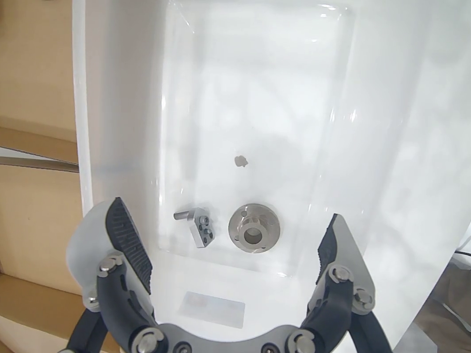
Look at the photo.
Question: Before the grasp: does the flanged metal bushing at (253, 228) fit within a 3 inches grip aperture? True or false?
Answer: true

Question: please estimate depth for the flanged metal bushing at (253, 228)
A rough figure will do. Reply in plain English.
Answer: The flanged metal bushing at (253, 228) sits 0.21 meters from the camera.

